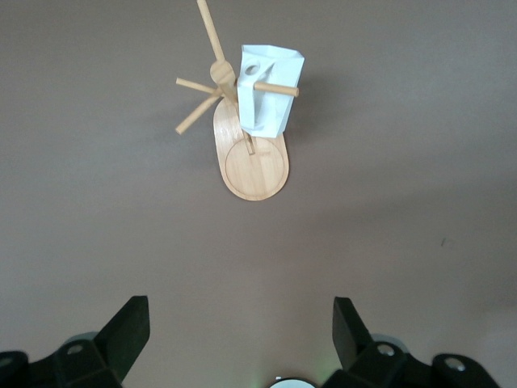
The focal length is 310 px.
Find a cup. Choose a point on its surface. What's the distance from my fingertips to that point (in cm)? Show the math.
Where the fingertips would meet: at (241, 315), depth ≈ 16.4 cm
Cup: at (270, 114), depth ≈ 39.4 cm
Forward = object depth - fingertip depth = 39.4 - 16.4 = 23.0 cm
Right of the fingertips ≈ 2.2 cm
Down from the fingertips ≈ -16.7 cm
Distance = √(forward² + right² + down²) = √(23.0² + 2.2² + (-16.7)²) = 28.5 cm
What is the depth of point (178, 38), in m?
0.605
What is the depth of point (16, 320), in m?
0.701
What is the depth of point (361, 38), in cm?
59.7
